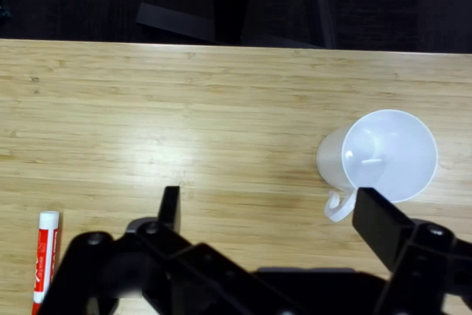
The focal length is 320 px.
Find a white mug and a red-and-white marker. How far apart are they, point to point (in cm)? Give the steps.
White mug: pixel (377, 154), depth ≈ 29.5 cm
Red-and-white marker: pixel (49, 219), depth ≈ 33.8 cm
Gap in the image plane ≈ 33.0 cm
Depth gap = 33.8 - 29.5 = 4.3 cm
Straight-line distance = √(gap in the image plane² + depth gap²) = √(33.0² + 4.3²) = 33.3 cm
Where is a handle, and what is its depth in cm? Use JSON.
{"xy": [336, 210], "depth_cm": 26.9}
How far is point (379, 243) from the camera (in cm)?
13.8
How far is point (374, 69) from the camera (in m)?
0.333
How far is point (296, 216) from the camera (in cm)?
33.5
